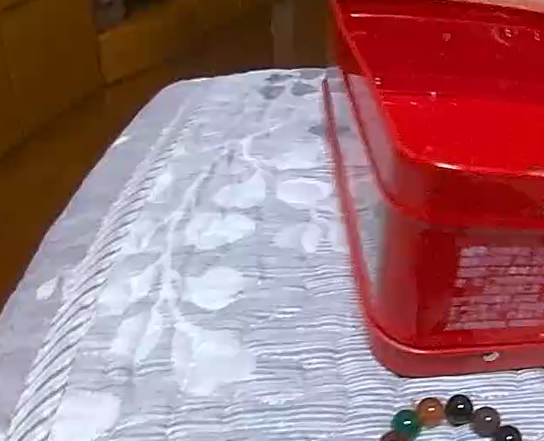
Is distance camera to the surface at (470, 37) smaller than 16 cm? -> Nope.
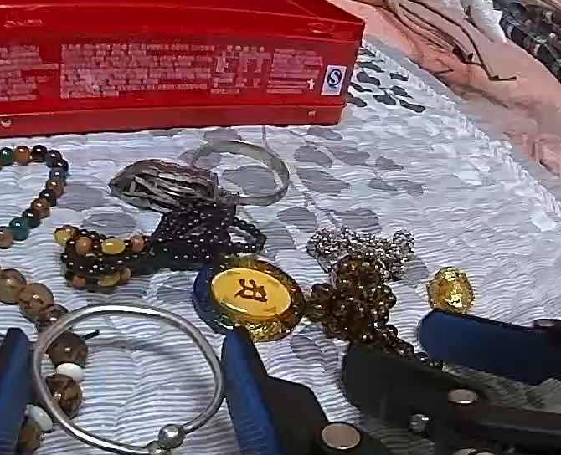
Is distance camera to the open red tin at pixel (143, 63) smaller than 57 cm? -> Yep.
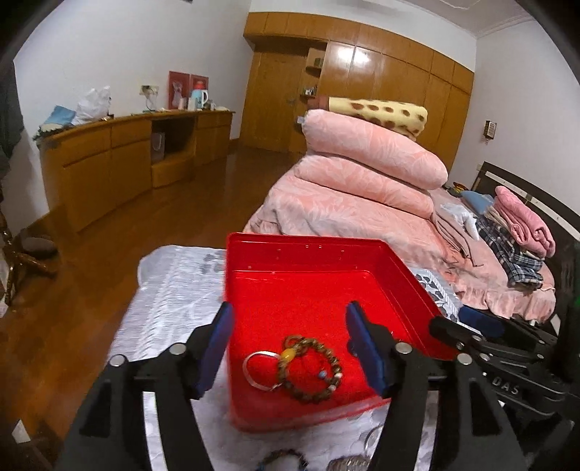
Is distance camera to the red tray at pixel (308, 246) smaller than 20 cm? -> Nope.
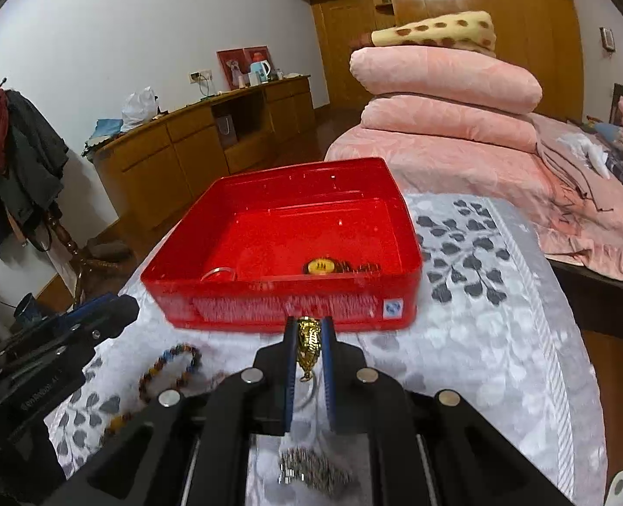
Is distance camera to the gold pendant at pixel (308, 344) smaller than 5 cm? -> Nope.
